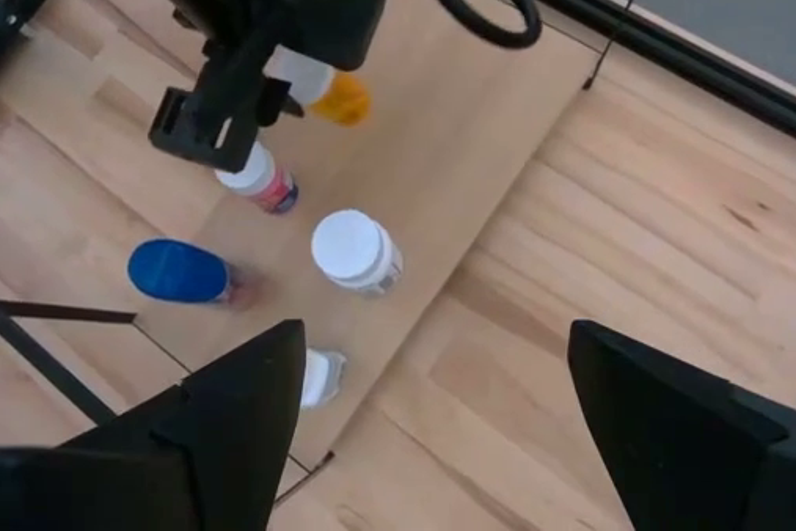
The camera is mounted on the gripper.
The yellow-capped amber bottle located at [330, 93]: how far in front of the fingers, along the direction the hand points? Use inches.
11.4 in.

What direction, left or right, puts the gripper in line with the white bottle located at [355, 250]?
Left.

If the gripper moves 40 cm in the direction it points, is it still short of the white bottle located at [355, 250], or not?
No.

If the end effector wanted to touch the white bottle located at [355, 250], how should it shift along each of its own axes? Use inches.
Left: 1.4 in; down: 2.1 in; forward: 7.8 in.

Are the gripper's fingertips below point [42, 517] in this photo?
No.

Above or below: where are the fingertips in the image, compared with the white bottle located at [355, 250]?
Below.

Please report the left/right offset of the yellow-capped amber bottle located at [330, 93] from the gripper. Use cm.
Left: 5.7 cm.

